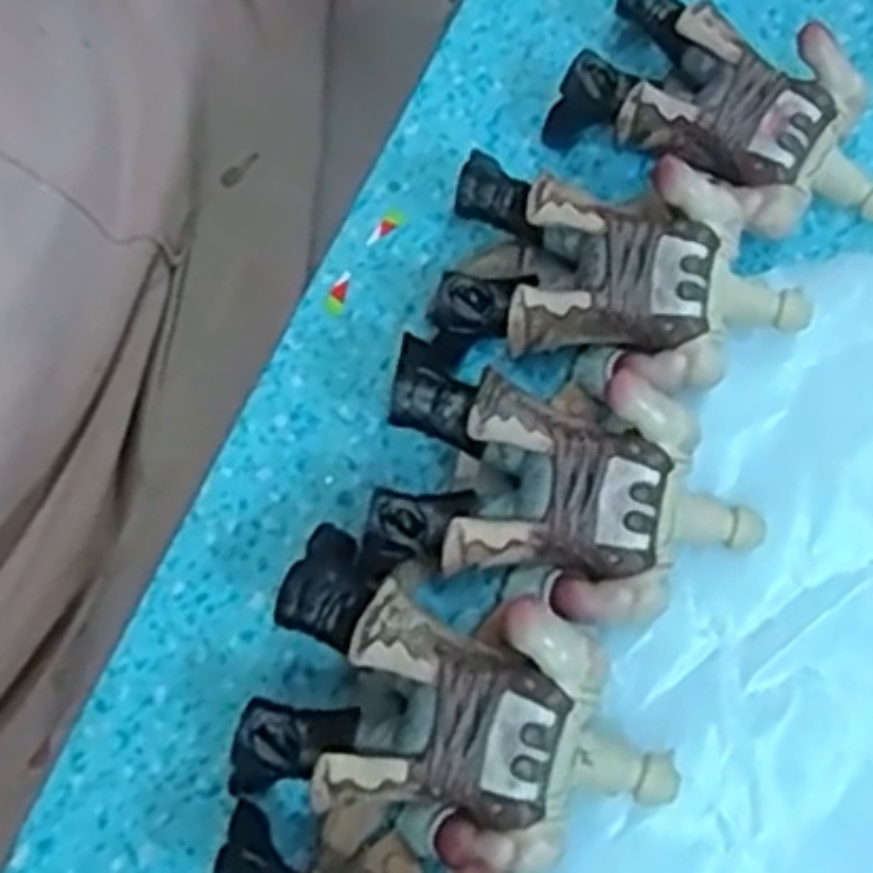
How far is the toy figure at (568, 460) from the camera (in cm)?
19.4
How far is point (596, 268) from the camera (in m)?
0.197
